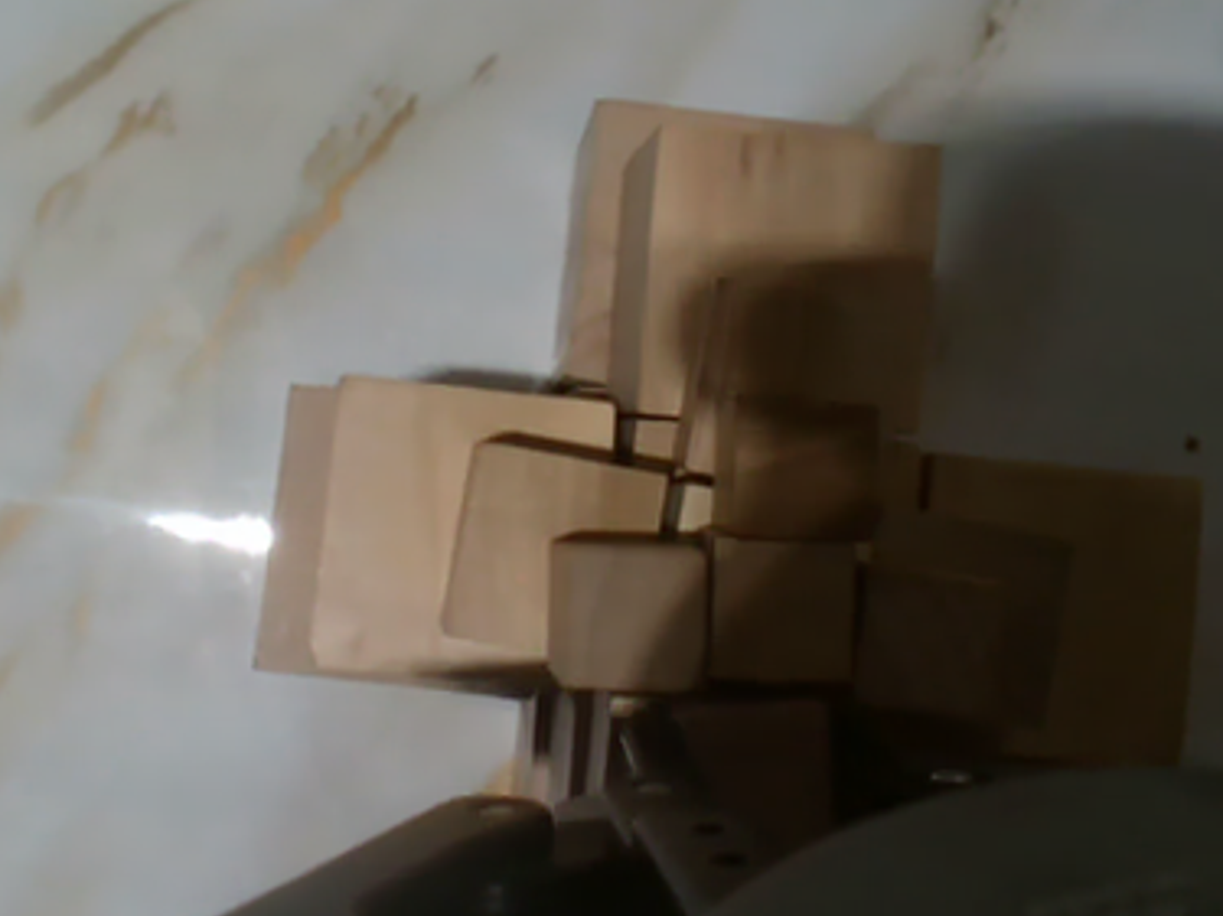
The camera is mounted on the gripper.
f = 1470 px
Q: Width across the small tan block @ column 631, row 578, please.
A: 0.021 metres
